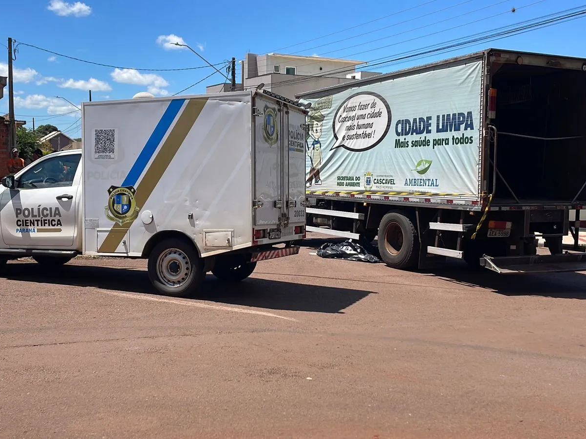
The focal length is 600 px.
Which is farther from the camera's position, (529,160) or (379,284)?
(529,160)

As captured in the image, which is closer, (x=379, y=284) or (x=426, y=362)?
(x=426, y=362)

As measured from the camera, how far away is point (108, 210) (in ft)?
26.5

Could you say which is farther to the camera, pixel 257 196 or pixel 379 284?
pixel 379 284

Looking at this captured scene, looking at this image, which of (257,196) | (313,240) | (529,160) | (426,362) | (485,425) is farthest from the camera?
(313,240)

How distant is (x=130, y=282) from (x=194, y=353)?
12.3 ft

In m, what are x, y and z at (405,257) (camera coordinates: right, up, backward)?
(1.99, -0.68, -10.73)

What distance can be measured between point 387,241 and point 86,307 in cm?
597

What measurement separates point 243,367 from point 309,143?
9350 millimetres

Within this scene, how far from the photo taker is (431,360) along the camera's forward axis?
221 inches

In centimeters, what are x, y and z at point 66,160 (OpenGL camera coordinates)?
(-332, 86, -863)

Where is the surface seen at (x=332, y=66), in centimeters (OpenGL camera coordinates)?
(435, 1699, -6658)

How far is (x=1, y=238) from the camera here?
8745mm

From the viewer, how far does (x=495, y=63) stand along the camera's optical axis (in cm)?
901

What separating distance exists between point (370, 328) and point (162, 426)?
10.8 feet

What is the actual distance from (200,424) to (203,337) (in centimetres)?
214

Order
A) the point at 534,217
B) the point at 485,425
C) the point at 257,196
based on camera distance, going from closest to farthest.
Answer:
1. the point at 485,425
2. the point at 257,196
3. the point at 534,217

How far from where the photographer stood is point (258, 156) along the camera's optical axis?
7781mm

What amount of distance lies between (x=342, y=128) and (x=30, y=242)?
22.2 feet

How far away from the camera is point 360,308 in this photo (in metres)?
7.75

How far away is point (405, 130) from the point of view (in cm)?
1078

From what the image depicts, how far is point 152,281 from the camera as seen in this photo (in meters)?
8.05

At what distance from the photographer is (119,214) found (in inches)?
317
